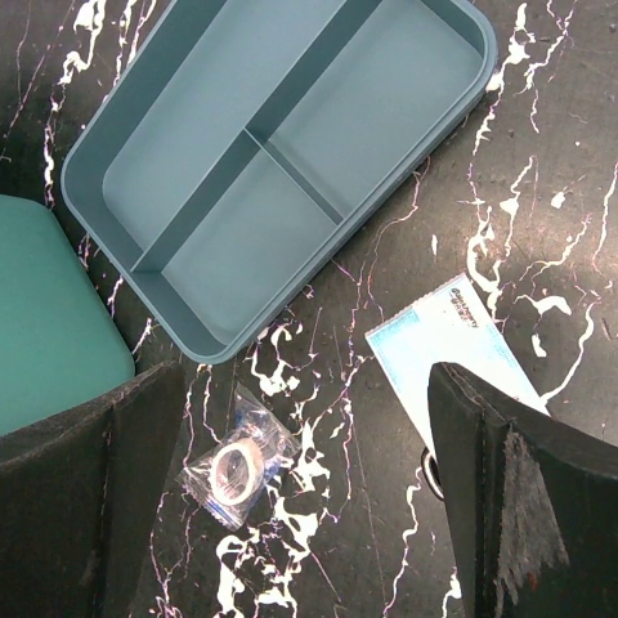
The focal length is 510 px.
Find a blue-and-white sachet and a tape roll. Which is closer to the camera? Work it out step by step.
Blue-and-white sachet: pixel (448, 337), depth ≈ 24.4 cm
Tape roll: pixel (233, 471), depth ≈ 28.3 cm
Comparison: 24.4 < 28.3
Closer: blue-and-white sachet
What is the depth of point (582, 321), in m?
0.230
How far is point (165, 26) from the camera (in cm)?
26.9
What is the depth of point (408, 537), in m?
0.265
